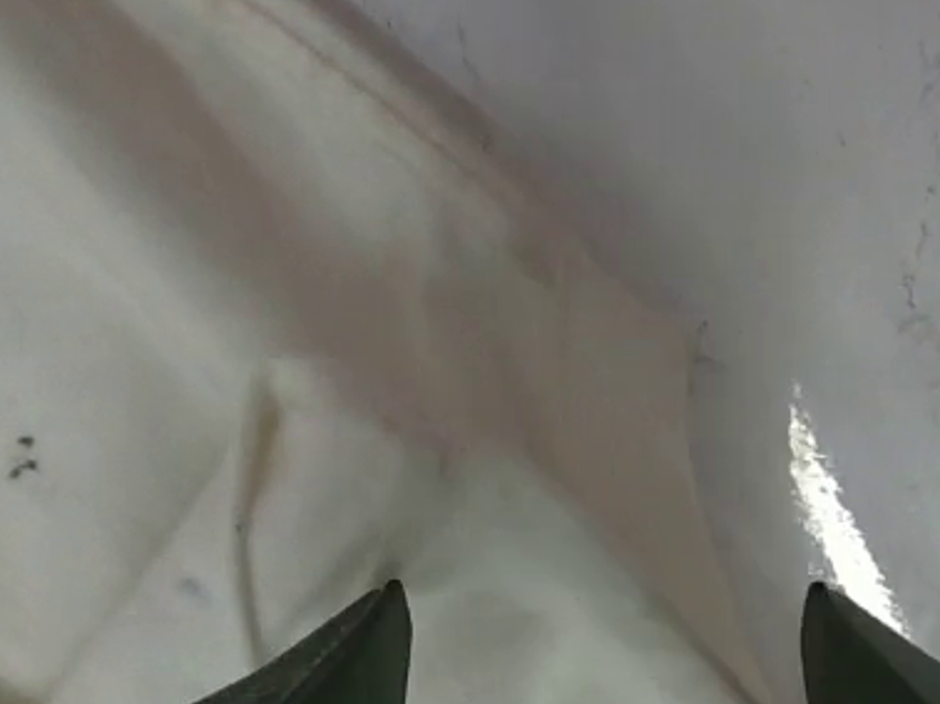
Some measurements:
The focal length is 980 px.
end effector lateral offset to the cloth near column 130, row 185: 0.078 metres to the left
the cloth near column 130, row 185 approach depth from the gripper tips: 0.060 metres
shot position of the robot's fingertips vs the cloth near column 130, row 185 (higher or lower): lower
